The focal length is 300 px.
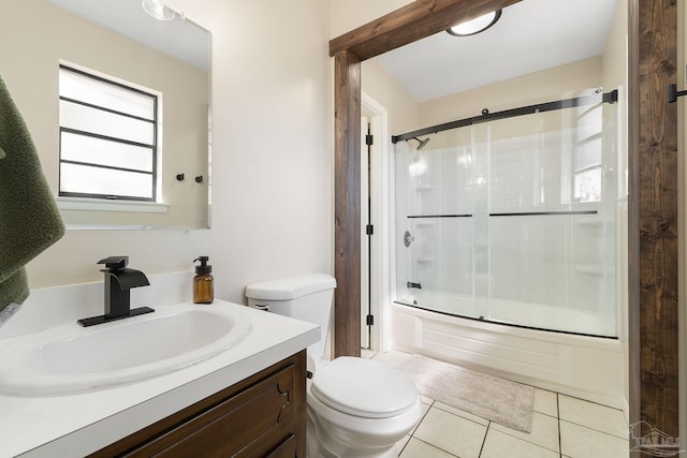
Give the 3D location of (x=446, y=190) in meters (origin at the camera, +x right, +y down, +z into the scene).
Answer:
(0.94, -0.35, 2.71)

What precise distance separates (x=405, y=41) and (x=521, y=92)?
186cm

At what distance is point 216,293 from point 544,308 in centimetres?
236

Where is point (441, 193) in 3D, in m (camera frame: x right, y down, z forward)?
(0.91, -0.33, 2.73)

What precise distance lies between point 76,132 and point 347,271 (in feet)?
4.22

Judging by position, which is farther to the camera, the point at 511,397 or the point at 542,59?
the point at 542,59

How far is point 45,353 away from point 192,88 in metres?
0.94

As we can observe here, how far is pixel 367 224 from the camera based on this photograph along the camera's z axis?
8.22 ft

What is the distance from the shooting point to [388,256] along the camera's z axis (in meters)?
2.54

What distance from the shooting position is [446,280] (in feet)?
8.79

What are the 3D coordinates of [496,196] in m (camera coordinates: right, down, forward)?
(1.31, -0.28, 2.53)

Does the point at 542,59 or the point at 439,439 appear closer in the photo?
the point at 439,439

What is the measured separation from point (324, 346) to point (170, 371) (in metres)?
1.06

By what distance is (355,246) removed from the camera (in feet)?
5.89

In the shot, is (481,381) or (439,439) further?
(481,381)

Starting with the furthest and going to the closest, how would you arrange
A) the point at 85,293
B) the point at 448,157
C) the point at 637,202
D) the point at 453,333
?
the point at 448,157 > the point at 453,333 > the point at 637,202 > the point at 85,293

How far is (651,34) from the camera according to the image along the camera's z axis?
3.36 feet

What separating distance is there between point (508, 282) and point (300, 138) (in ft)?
6.85

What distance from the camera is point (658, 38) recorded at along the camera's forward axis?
1013 mm

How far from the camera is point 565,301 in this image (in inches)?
87.5

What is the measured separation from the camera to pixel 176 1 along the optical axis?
3.56 feet

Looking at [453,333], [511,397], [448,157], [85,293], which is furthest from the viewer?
[448,157]

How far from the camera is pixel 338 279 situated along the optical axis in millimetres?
1725
